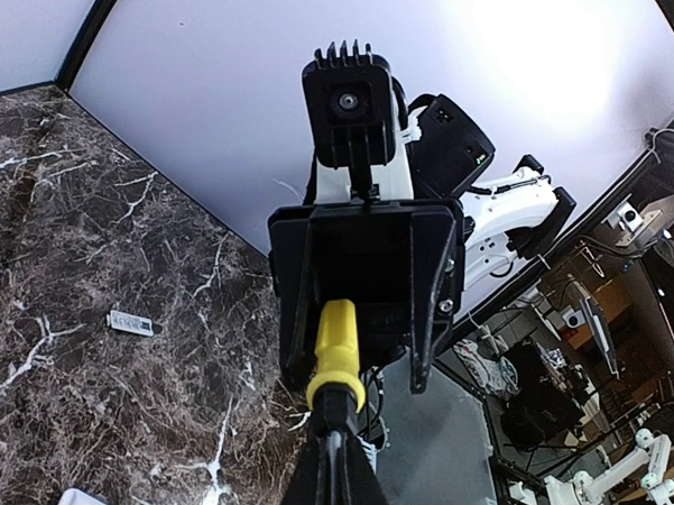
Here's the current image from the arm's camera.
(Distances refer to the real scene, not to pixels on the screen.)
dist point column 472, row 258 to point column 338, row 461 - 458 mm
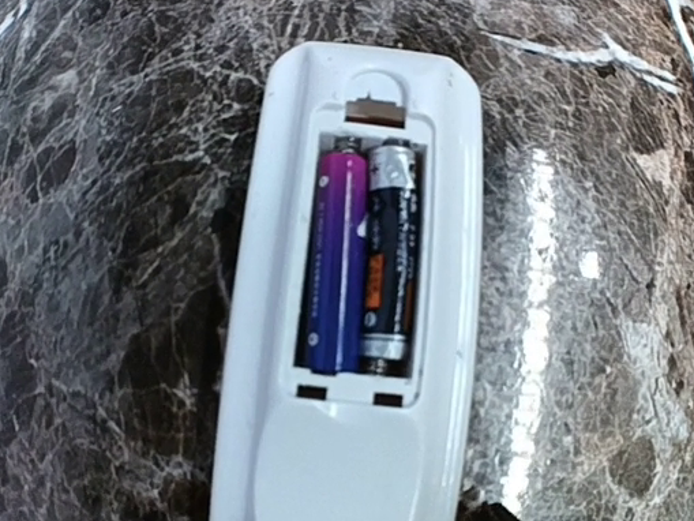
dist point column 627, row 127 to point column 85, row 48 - 164 mm
